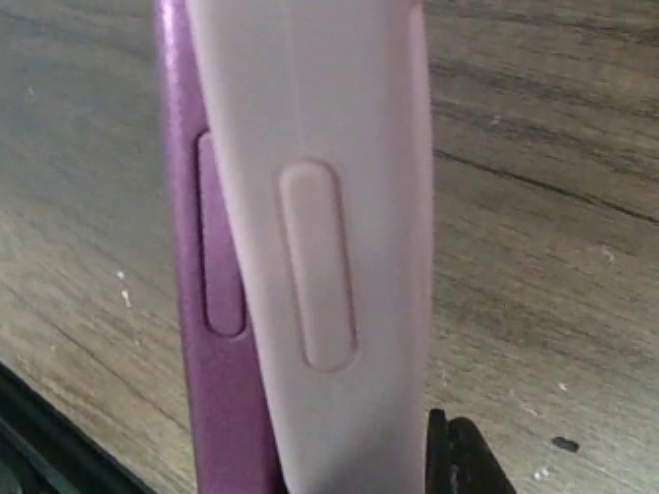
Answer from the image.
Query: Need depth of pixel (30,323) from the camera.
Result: 388 mm.
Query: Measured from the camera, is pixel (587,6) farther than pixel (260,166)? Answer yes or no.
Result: Yes.
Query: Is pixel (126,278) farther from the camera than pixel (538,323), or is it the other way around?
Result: Pixel (126,278).
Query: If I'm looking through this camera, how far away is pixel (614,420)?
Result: 178 mm.
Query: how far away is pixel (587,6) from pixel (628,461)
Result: 104 mm.
